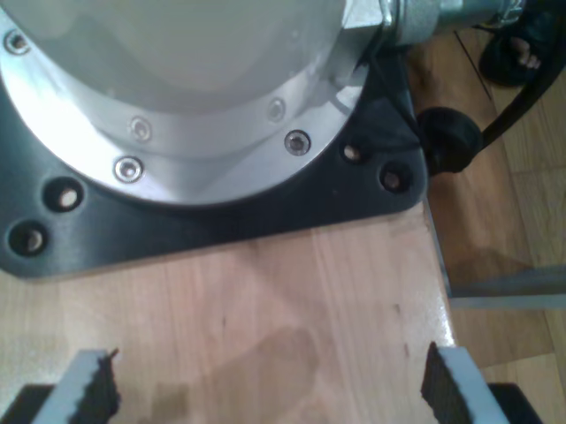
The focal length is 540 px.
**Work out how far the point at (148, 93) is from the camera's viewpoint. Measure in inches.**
3.7 in

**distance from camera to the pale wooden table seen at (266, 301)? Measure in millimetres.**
185 mm

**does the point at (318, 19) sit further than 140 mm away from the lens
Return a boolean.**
false

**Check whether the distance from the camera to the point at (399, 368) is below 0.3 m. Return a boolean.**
true

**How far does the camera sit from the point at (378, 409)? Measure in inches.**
7.3 in

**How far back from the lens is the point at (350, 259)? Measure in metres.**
0.191 m

